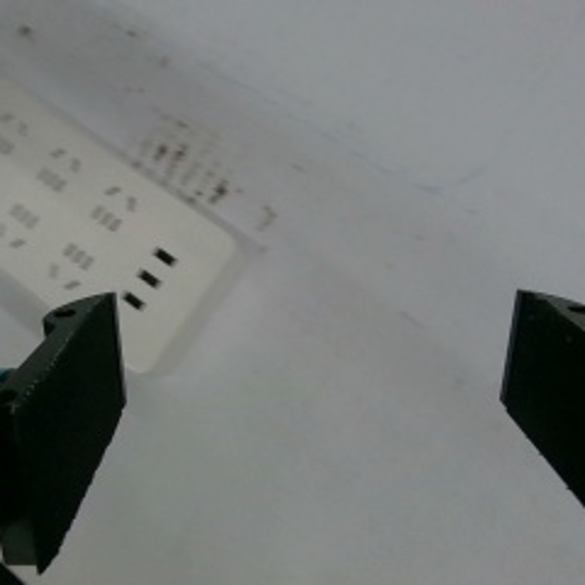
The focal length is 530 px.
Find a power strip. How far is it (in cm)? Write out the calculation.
Pixel: (69, 220)
Opposite edges: (13, 276), (106, 151)
Apparent span = sqrt((106 - 13)**2 + (276 - 151)**2) = 156 px
True span ~ 8.6 cm
Distance = focal length * true span / apparent span = 530 * 8.6 / 156 = 29.2 cm
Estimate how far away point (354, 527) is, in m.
0.266
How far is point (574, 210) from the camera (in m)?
0.278
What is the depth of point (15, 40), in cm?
35.1
